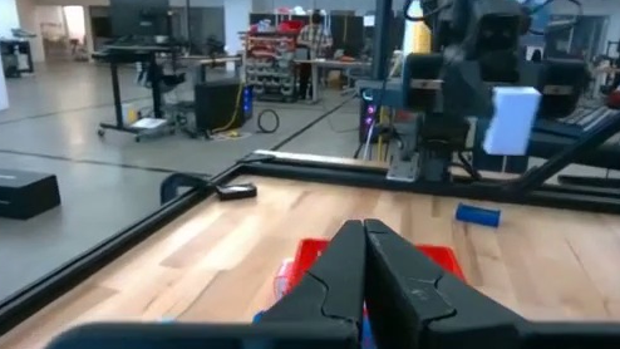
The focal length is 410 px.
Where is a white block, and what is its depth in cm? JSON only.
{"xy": [516, 99], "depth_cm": 35.7}
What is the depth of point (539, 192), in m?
0.679
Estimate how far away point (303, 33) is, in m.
5.217
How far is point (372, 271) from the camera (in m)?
0.086
